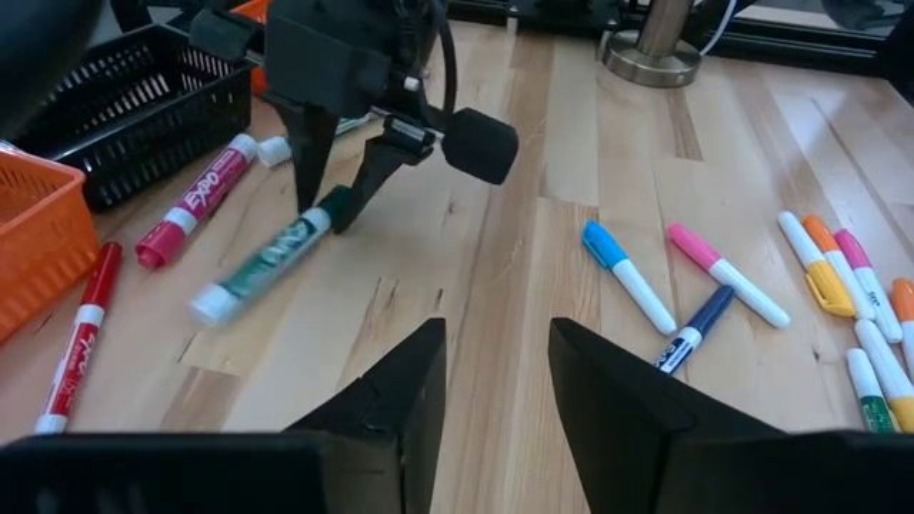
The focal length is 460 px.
Relative to my gripper, is the red marker @ (79, 336) on the left or the right?
[a] right
[b] left
b
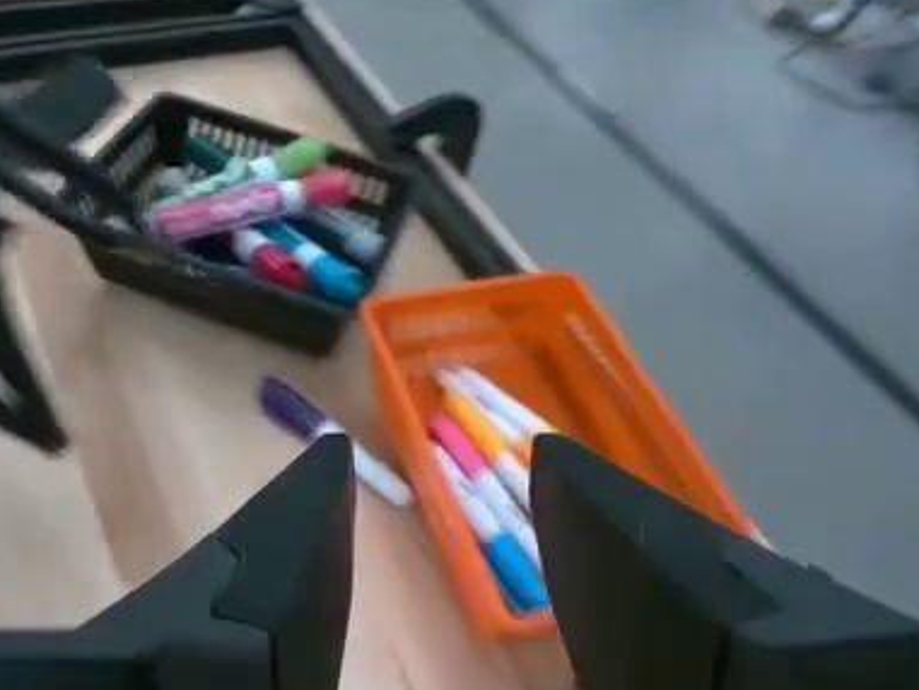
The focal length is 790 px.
Relative to my gripper, is the purple-capped marker @ (295, 408) on the left or the right?
[a] right
[b] left
b
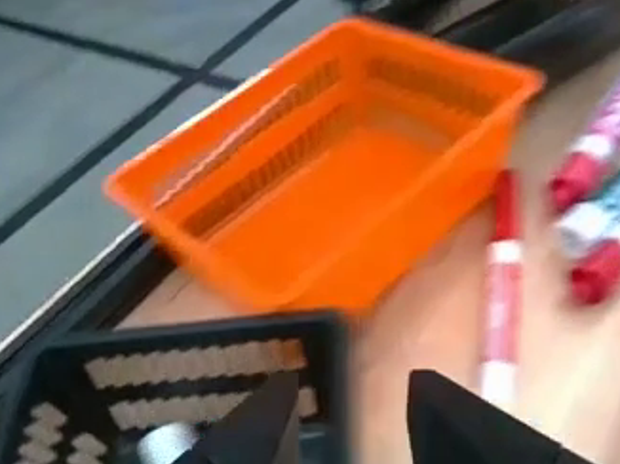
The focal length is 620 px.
Relative to my gripper, is the red marker @ (501, 288) on the left or the right?
[a] left
[b] right
b
